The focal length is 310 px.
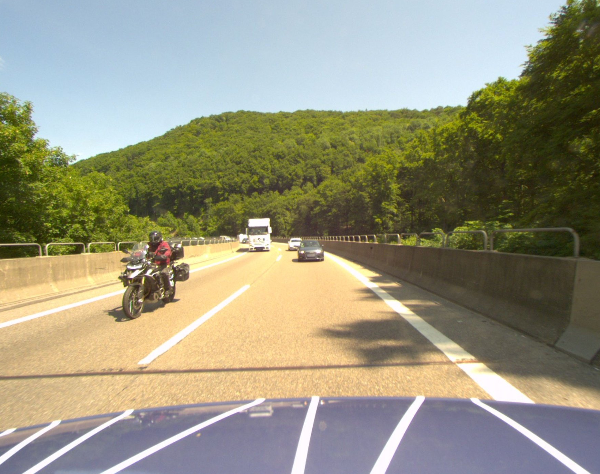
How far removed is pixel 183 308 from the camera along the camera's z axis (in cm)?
783

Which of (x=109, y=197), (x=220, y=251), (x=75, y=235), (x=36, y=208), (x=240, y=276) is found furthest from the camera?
(x=220, y=251)

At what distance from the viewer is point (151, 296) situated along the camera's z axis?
678 cm

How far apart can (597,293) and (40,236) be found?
26.7 meters

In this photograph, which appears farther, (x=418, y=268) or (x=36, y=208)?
(x=36, y=208)

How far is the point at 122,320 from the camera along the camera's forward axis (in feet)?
19.9

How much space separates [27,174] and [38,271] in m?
5.85

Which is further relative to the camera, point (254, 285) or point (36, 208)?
point (36, 208)

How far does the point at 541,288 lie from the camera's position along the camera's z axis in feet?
13.7

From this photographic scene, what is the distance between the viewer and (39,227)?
20.2 meters

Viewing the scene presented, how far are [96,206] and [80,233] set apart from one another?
2.33 metres

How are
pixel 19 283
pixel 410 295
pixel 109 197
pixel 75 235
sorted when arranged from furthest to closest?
pixel 109 197 → pixel 75 235 → pixel 19 283 → pixel 410 295

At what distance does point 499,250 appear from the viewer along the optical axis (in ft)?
82.0

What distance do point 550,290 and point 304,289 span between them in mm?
6700

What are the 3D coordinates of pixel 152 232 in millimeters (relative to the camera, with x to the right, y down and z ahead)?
(-13525, -342, 29584)

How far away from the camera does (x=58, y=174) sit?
15.2m

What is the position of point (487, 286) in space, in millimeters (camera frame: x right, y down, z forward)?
(3447, 908, 5462)

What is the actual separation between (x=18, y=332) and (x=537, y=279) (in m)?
9.16

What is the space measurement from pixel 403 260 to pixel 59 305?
10334 millimetres

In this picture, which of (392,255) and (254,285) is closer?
(254,285)

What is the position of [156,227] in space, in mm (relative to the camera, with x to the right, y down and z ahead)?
(-13010, -840, 29347)

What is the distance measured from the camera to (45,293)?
964cm

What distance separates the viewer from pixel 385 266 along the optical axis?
12.4m
